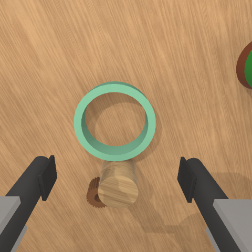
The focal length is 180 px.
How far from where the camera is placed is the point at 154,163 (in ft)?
0.824

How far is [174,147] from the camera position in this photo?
0.798 feet

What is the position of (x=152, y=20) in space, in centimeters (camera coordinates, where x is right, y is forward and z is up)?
(2.7, 19.1, 11.0)

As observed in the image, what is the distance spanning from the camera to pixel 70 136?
0.766 feet

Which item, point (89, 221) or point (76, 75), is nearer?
point (76, 75)

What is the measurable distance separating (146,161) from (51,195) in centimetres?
15.1

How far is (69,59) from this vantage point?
201mm

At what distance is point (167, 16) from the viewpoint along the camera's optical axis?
0.190 m

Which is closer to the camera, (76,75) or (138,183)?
(76,75)

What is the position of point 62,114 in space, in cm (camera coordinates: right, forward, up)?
(-7.9, 22.3, 1.5)

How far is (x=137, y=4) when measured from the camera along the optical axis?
18.5cm

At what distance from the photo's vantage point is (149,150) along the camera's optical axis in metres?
0.244

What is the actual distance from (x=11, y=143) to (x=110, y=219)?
0.606 ft

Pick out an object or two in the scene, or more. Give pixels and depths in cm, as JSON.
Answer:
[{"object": "gear", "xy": [92, 193], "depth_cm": 23.7}, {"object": "cylinder", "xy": [118, 183], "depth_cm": 20.0}]

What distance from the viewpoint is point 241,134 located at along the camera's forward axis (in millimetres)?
239

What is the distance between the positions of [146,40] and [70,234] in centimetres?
30.9

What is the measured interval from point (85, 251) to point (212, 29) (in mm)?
374

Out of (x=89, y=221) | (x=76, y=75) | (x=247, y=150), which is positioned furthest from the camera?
(x=89, y=221)
